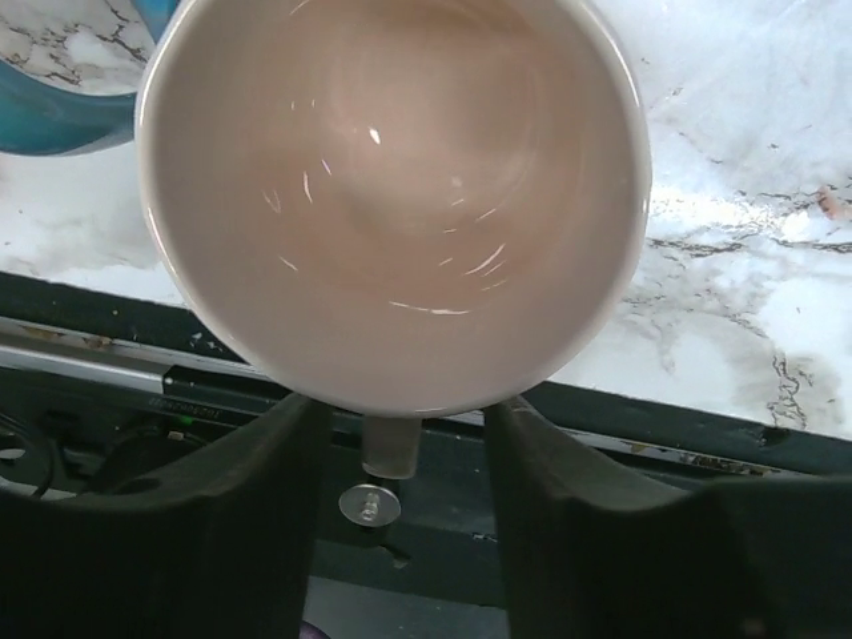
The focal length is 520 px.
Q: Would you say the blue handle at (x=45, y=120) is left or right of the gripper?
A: Left.
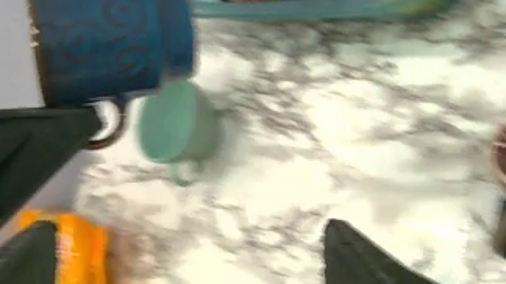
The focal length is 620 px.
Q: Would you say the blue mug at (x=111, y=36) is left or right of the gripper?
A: Left.
